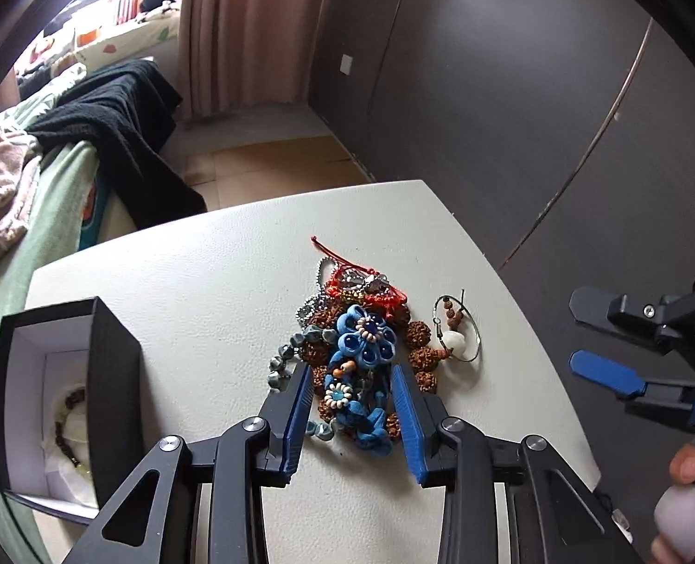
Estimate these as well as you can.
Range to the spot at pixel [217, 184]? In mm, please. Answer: 894 mm
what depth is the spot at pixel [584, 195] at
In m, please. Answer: 0.359 m
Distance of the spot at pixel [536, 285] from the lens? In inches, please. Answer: 20.0 in
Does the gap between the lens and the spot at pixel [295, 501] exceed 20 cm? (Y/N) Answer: N
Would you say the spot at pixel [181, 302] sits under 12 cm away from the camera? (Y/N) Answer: N
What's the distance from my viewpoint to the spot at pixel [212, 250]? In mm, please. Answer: 200 mm
